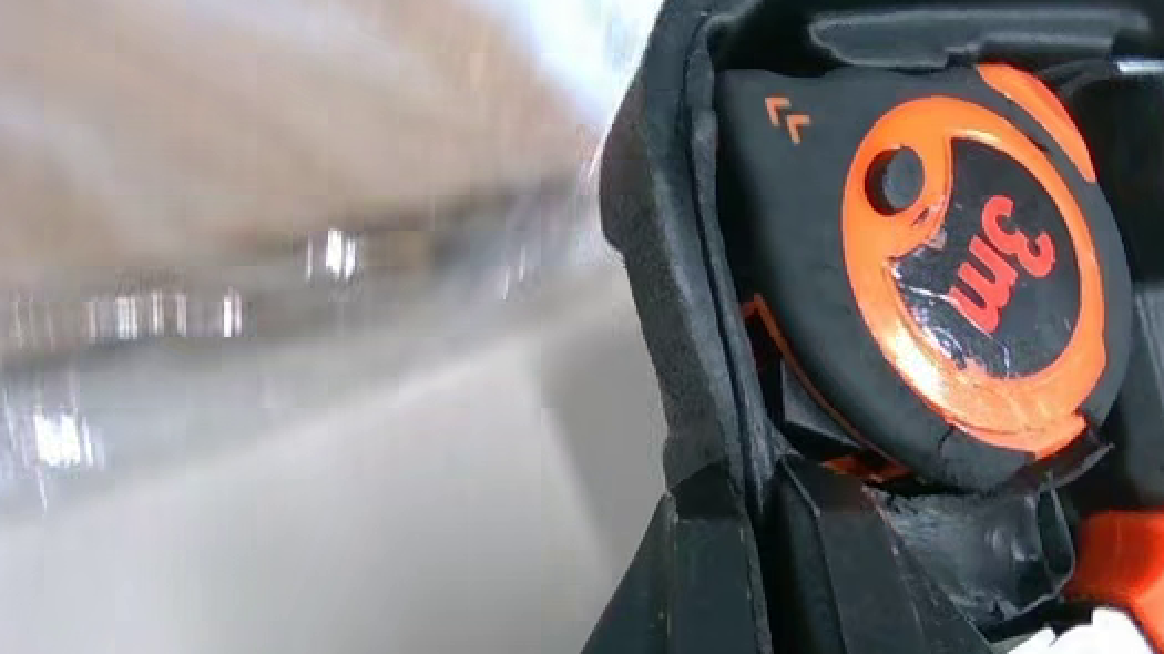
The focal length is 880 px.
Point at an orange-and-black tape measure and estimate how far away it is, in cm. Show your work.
Location: (927, 242)
Opposite edges: (921, 78), (931, 479)
Size in the image = √((931 − 921)² + (479 − 78)²) = 401 px
Physical size ≈ 5.0 cm
Distance = focal length × physical size ÷ size in the image = 880 × 5.0 ÷ 401 = 11.0 cm
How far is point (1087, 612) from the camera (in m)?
0.119
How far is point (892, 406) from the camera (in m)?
0.098
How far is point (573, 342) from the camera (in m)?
0.215
